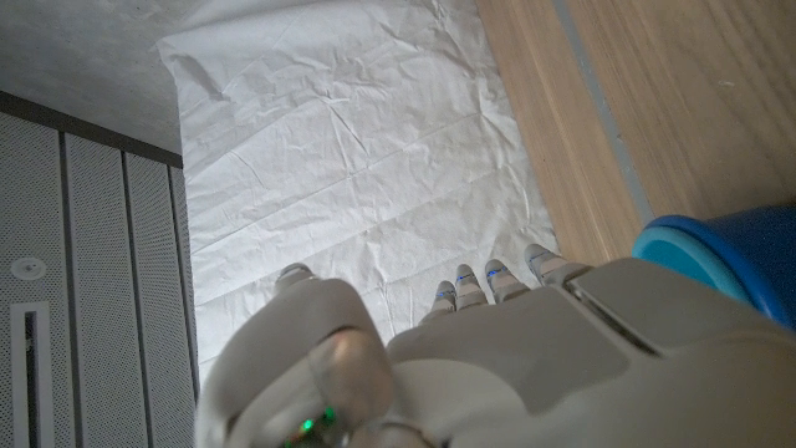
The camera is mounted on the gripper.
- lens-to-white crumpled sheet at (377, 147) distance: 588 mm
